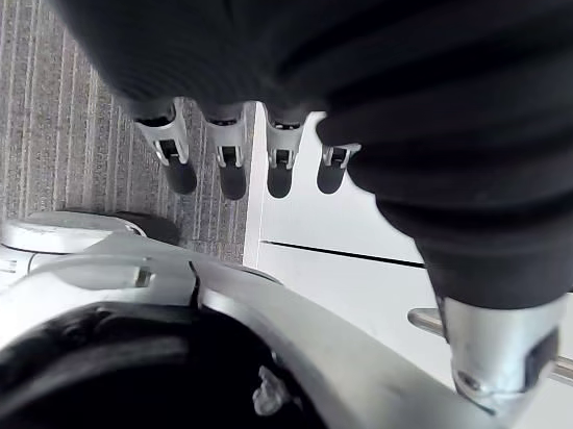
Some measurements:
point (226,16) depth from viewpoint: 55 millimeters
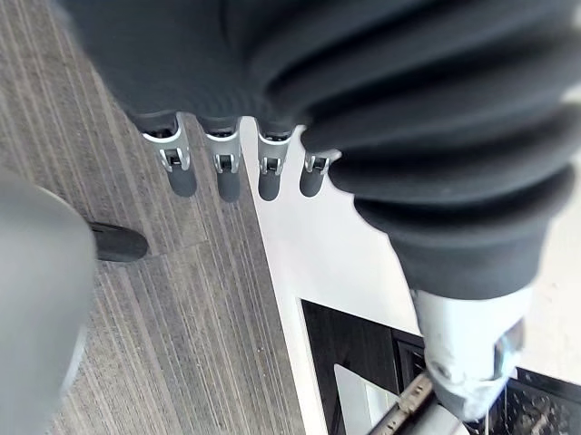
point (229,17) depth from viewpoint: 50 millimeters
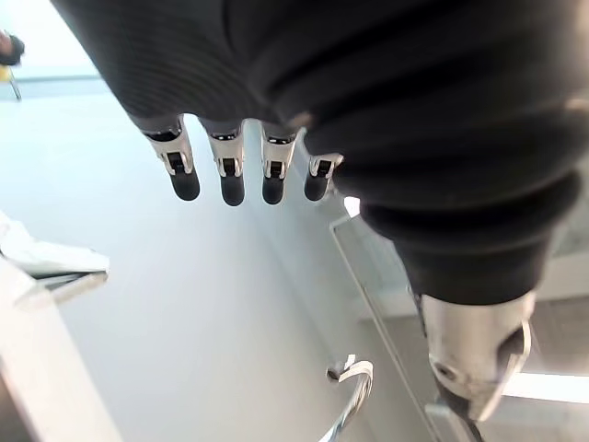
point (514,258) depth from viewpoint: 67 millimeters
